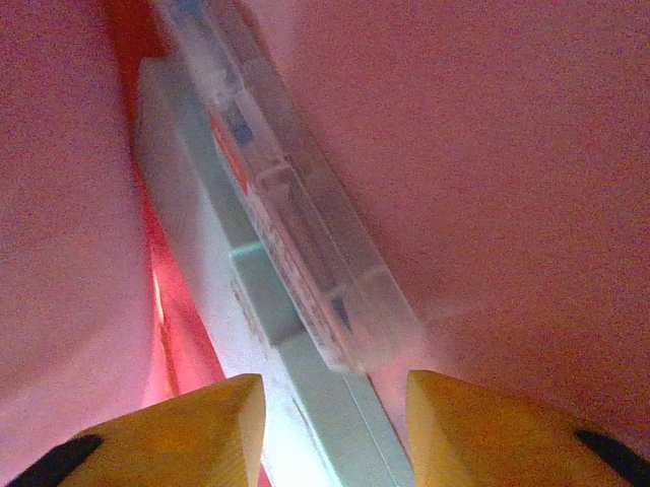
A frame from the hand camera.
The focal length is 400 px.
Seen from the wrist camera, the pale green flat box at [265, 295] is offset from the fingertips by 2.1 centimetres to the left.
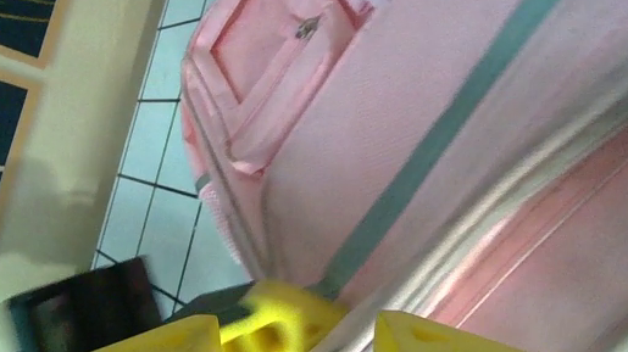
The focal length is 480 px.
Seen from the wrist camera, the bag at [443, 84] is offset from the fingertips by 6.0 centimetres to the right.
